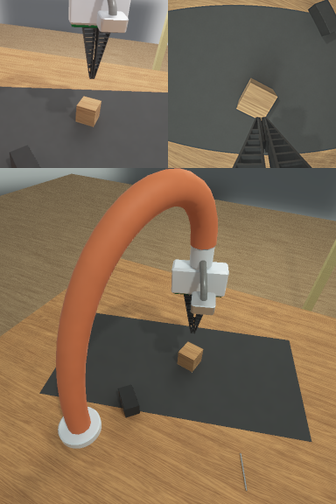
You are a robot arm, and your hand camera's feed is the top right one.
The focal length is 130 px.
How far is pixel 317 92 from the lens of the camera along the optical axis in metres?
0.255

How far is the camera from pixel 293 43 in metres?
0.236

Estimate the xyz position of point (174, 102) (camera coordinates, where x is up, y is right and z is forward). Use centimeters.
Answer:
(-4.3, -17.3, 26.0)

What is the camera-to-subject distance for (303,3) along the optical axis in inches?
8.64

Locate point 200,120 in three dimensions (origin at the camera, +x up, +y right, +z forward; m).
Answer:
(-0.082, -0.113, 0.268)

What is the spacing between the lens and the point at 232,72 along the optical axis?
0.811 feet

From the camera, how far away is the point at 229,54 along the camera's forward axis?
24.0 cm

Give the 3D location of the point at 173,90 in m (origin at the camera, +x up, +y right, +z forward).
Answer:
(-0.016, -0.173, 0.255)

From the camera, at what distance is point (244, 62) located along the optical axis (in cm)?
24.3

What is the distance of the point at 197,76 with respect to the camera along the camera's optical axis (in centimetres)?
24.9

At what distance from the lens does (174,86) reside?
253mm

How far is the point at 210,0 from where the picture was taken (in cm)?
21.9
